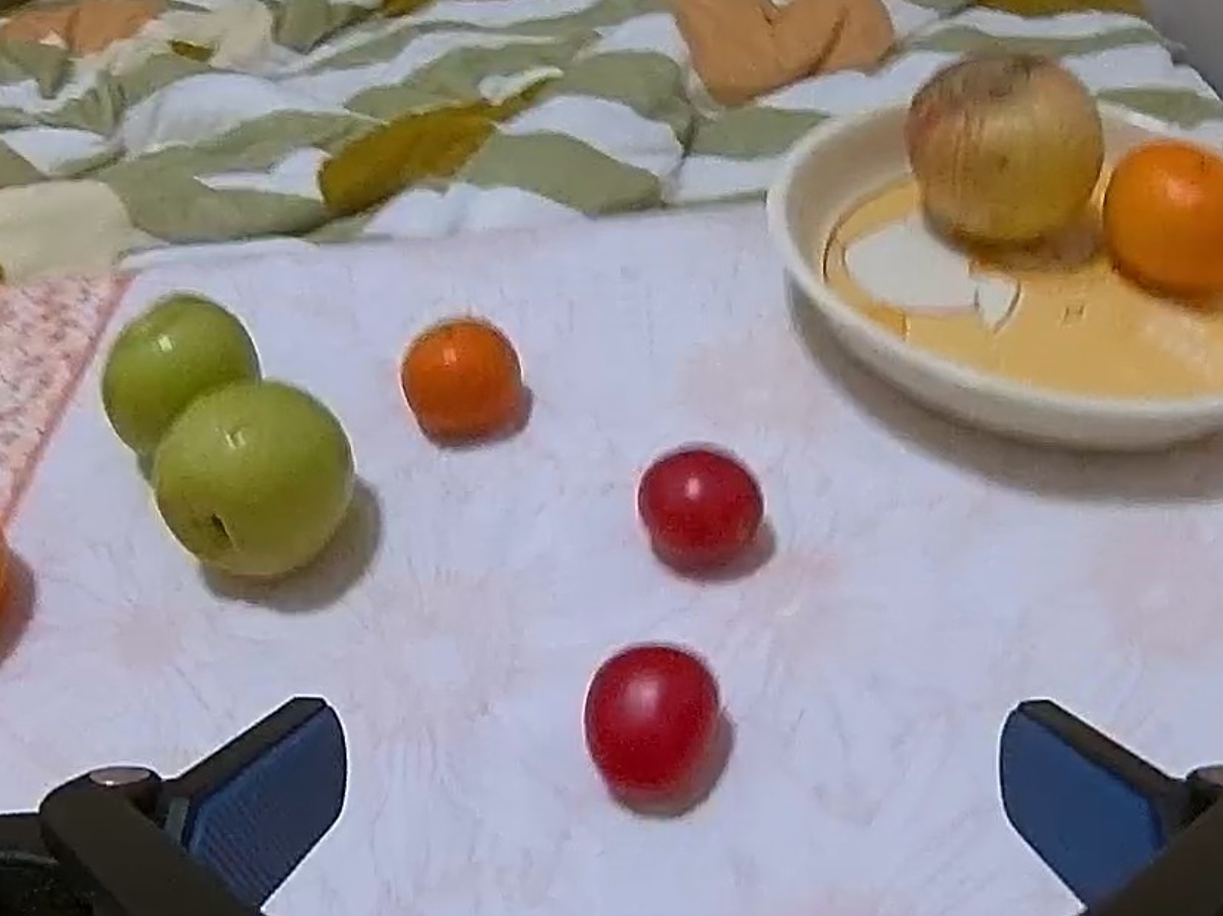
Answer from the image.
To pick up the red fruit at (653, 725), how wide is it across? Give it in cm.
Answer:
About 2.9 cm
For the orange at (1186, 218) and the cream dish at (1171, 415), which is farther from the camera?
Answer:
The orange
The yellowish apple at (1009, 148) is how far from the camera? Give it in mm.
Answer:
About 343 mm
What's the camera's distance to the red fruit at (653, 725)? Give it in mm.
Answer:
About 231 mm
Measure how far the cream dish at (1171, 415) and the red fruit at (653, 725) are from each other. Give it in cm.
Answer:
About 15.9 cm
